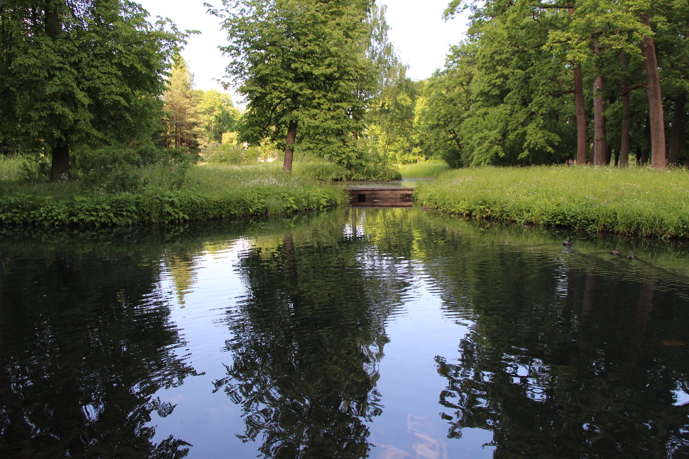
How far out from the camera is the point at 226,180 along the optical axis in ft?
60.7

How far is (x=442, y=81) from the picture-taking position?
34.9 m

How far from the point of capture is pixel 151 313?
524cm

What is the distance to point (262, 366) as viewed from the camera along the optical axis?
3811 mm

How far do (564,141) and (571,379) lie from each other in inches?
1088

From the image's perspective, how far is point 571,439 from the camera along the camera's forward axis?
2783mm

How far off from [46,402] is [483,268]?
245 inches

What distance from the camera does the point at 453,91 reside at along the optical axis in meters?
35.1

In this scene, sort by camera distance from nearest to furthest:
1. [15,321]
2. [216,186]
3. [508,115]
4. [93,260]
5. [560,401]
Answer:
[560,401], [15,321], [93,260], [216,186], [508,115]

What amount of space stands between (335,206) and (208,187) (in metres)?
6.41

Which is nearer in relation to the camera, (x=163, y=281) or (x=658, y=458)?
(x=658, y=458)

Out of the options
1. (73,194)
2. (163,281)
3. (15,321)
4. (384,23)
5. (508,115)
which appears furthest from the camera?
(384,23)

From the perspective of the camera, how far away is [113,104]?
14.7m

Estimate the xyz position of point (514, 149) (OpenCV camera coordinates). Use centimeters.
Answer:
(1115, -525, 2919)

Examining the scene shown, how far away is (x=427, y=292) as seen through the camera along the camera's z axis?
19.8 feet

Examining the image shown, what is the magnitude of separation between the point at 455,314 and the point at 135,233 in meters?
9.71

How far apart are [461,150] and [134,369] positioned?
34770mm

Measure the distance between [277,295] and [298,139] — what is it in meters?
16.1

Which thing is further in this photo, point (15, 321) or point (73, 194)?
point (73, 194)

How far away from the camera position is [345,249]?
9.48 metres

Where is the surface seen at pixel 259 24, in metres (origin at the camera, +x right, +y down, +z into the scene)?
(-3.71, -8.92, 19.41)

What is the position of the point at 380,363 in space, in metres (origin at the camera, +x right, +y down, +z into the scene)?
(0.32, 1.16, 3.87)
